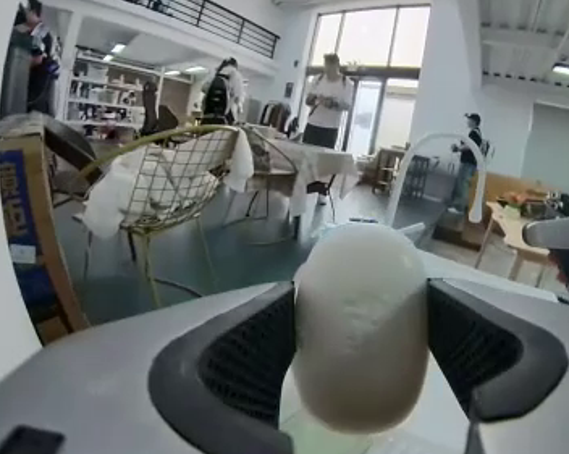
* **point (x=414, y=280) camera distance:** 0.088 m
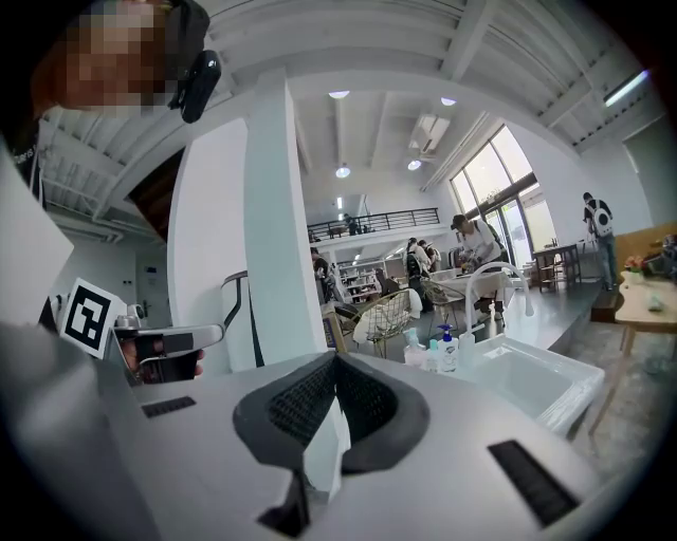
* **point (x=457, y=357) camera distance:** 0.432 m
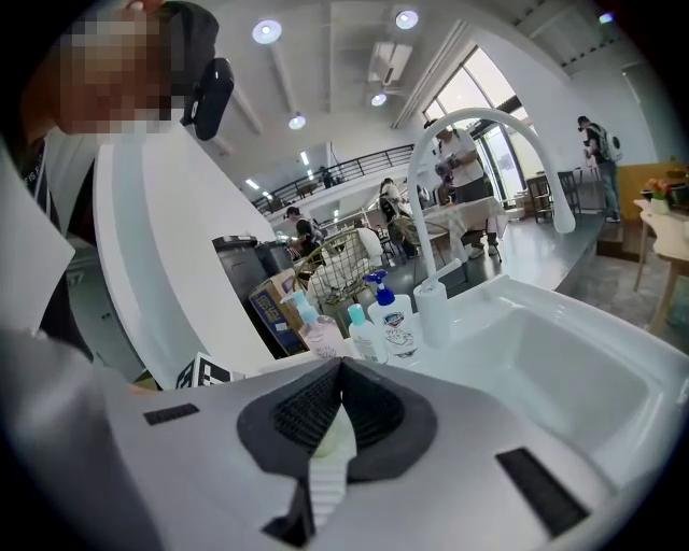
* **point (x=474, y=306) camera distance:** 0.291 m
